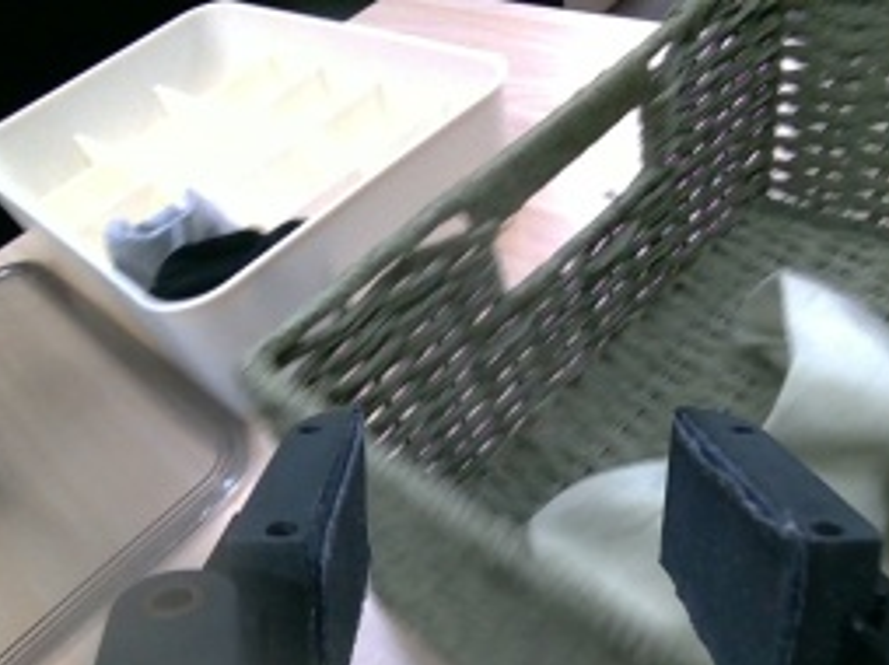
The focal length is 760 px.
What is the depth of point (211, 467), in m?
0.333
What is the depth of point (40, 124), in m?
0.471
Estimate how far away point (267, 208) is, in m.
0.412
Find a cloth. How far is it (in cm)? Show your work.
Location: (190, 218)
Edges: (114, 265), (204, 204)
Size in the image = √((204 − 114)² + (265 − 204)²) = 109 px
Actual size ≈ 4.9 cm
Depth = focal length × actual size / size in the image = 760 × 4.9 / 109 = 34.2 cm
